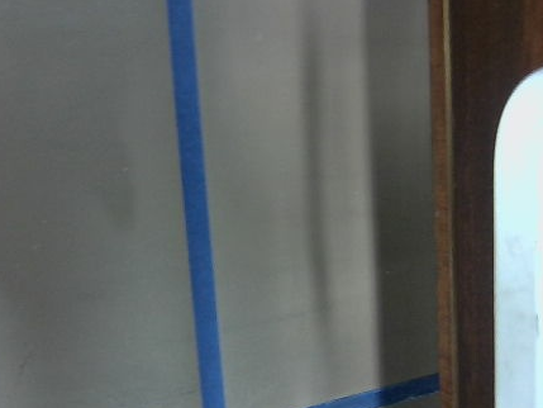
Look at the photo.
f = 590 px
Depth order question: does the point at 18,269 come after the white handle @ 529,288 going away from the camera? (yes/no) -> yes
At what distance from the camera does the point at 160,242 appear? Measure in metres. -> 0.239 m
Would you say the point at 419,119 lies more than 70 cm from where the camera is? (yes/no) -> no
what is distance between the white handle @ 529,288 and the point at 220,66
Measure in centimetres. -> 15.8 cm
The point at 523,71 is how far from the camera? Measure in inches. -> 9.0 in
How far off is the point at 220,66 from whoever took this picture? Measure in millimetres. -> 243 mm
